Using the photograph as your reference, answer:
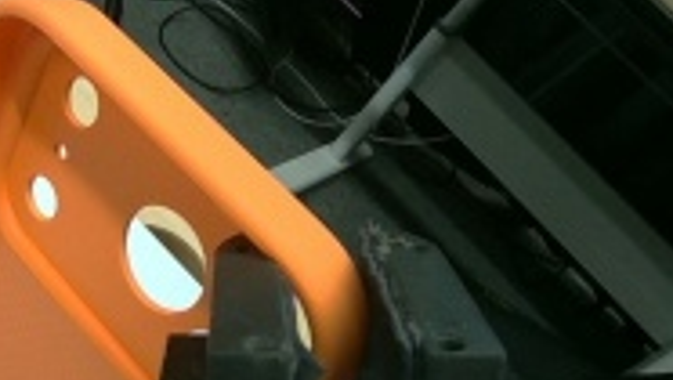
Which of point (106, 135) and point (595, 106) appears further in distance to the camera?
point (595, 106)

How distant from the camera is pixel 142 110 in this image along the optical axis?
88 millimetres

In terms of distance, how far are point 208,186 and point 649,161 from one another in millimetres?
1789

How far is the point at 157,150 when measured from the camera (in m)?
0.096

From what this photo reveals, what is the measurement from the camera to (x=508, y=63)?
1.665 metres

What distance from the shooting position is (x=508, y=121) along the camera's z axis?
1622 mm

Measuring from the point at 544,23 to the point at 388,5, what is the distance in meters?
0.423

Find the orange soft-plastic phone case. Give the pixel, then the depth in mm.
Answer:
[34, 305], 117 mm

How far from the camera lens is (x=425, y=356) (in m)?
0.073

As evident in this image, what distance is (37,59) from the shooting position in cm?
10.1

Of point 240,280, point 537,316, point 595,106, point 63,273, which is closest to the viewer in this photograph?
point 240,280

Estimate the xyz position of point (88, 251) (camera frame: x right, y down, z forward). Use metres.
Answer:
(-0.035, 0.009, 0.108)

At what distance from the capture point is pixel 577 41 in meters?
1.625

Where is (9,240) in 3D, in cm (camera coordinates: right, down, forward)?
(-5.0, 0.8, 11.6)

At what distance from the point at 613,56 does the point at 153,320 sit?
1.656 metres

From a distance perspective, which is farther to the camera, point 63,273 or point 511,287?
point 511,287

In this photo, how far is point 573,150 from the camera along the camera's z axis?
160.4 centimetres

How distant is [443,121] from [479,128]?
0.079m
